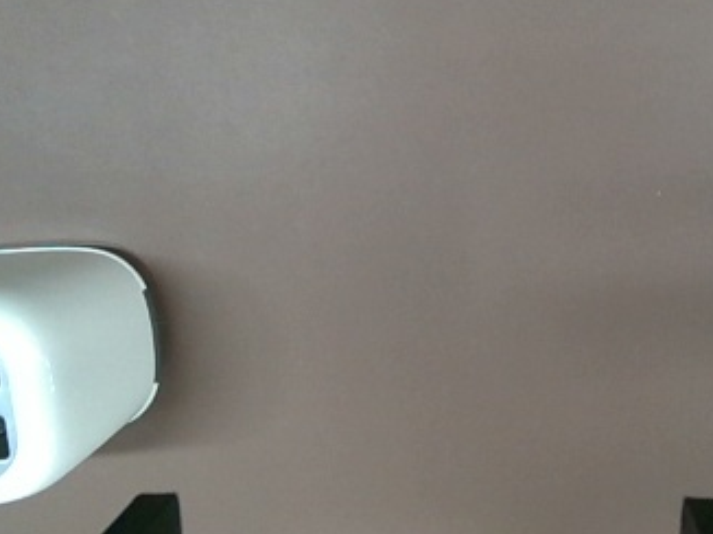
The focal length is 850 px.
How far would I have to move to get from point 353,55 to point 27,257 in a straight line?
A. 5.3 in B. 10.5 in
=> B.
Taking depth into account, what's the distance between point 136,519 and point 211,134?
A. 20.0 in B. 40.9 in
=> A.
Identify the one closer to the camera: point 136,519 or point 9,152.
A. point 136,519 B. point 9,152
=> A.
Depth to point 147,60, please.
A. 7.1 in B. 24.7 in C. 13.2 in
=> B.
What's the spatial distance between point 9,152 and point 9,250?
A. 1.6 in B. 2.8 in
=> B.
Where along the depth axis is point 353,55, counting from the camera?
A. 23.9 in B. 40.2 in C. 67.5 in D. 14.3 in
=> A.
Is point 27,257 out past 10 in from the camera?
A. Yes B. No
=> A.
